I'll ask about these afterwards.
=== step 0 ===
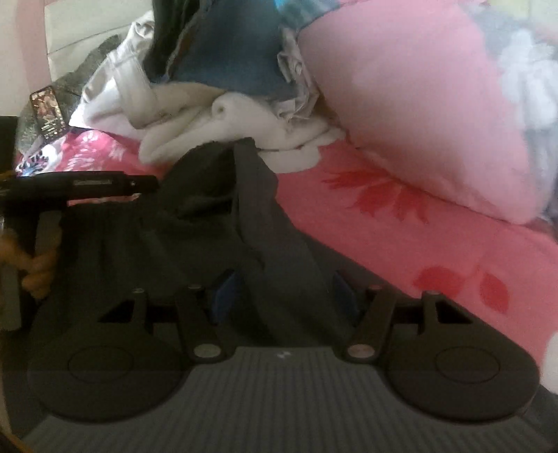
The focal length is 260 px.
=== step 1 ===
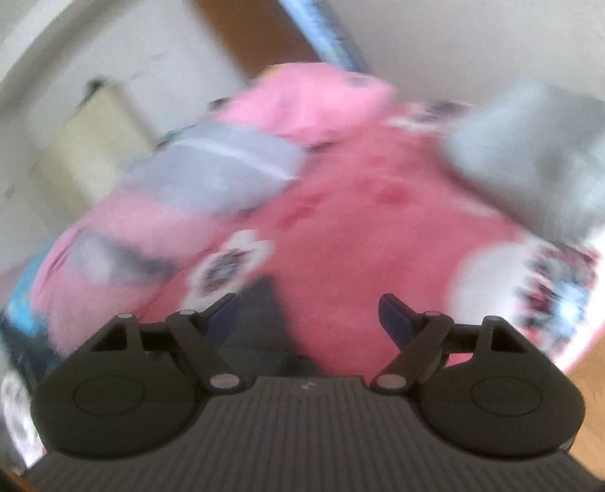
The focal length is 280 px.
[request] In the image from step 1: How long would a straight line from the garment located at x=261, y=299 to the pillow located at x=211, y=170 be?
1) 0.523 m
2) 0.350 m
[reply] 2) 0.350 m
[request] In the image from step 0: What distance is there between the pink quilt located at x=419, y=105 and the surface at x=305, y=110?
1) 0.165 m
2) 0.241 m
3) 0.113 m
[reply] 1) 0.165 m
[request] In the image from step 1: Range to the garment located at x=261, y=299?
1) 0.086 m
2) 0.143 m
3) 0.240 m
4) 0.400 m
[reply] 4) 0.400 m
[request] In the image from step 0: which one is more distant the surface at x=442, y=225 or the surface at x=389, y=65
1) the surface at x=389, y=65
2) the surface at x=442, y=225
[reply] 2) the surface at x=442, y=225
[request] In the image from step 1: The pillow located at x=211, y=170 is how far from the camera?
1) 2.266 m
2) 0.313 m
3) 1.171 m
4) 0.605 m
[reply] 4) 0.605 m
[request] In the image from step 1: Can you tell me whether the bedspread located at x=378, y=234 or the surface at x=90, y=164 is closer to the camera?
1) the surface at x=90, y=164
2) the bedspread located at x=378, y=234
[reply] 2) the bedspread located at x=378, y=234
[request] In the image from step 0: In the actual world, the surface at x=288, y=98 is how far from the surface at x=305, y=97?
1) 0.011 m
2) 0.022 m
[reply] 2) 0.022 m
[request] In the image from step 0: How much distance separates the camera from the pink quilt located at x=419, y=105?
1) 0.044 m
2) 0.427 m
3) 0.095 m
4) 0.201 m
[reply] 4) 0.201 m
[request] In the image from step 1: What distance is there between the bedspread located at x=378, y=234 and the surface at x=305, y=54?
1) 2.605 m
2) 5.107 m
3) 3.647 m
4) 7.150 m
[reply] 1) 2.605 m
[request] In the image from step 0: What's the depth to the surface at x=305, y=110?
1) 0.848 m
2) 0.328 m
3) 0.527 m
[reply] 2) 0.328 m
